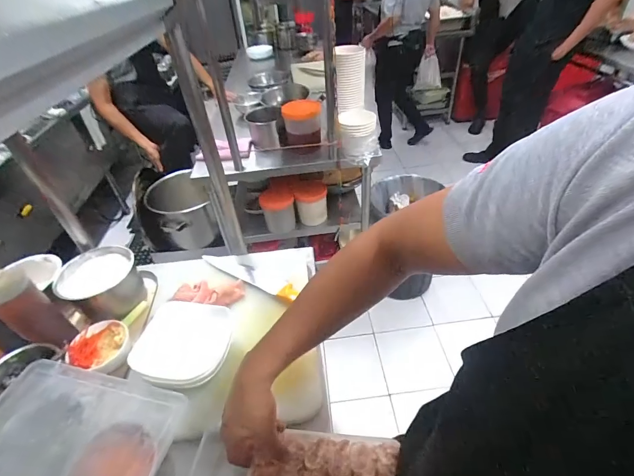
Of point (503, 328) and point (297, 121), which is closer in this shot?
point (503, 328)

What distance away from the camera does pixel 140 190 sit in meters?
1.420

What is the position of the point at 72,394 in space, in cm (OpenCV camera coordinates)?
(-37.3, 23.9, 50.4)

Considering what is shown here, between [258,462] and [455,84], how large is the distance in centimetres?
266.4

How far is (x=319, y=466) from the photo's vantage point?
1.482 feet

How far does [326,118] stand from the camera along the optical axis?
113.8cm

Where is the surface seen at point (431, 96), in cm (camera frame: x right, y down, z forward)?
(87.5, -107.6, 251.2)

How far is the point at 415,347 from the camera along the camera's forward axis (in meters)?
1.504

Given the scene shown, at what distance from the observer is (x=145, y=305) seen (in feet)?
2.395

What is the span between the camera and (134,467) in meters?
0.436

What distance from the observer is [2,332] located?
23.01 inches

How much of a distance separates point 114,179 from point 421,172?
210.1 cm

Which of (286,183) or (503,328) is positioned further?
(286,183)

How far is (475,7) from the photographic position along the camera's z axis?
1899mm

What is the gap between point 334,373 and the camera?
1.439 meters

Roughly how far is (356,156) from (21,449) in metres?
1.059

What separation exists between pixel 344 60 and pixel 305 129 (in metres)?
0.261

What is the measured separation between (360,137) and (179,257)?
0.979 m

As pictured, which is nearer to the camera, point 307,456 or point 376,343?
point 307,456

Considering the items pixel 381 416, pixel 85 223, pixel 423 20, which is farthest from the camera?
pixel 85 223

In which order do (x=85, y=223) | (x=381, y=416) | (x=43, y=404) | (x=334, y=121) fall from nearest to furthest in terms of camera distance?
(x=43, y=404)
(x=334, y=121)
(x=381, y=416)
(x=85, y=223)

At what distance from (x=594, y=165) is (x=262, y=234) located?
1288 mm

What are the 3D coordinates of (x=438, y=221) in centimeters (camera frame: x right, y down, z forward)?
(13.4, -1.8, 36.5)
